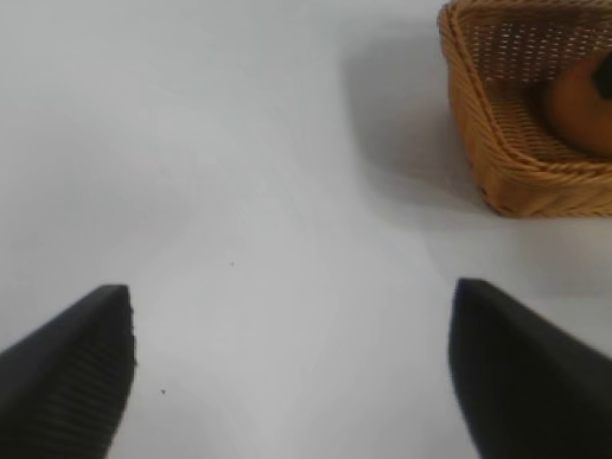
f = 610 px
* **nearer of the spot at 112,129 and the spot at 45,340:** The spot at 45,340
* **depth reading for the spot at 463,37:** 18.3 inches
* **depth to the spot at 12,278:** 15.9 inches
* **distance from camera to the spot at 255,21:** 23.3 inches
* **3D dist the spot at 255,21 to the spot at 356,299:** 12.6 inches
* **real distance the spot at 463,37 to the spot at 112,129:** 11.3 inches
* **measured depth of the spot at 356,299:** 16.3 inches
